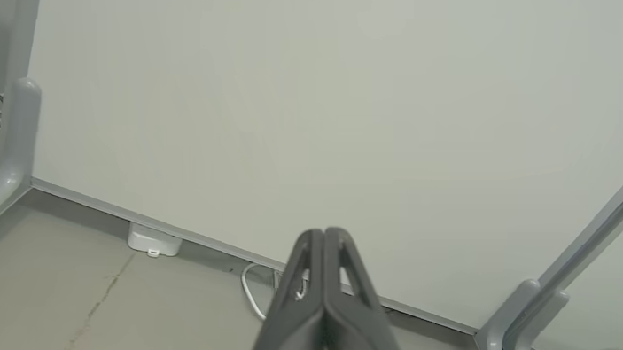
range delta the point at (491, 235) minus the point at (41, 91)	105 mm
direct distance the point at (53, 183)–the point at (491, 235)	781 mm
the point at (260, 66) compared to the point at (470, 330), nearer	the point at (260, 66)
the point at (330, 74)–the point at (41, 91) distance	441 mm
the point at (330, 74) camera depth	664 mm
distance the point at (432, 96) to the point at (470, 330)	539 mm
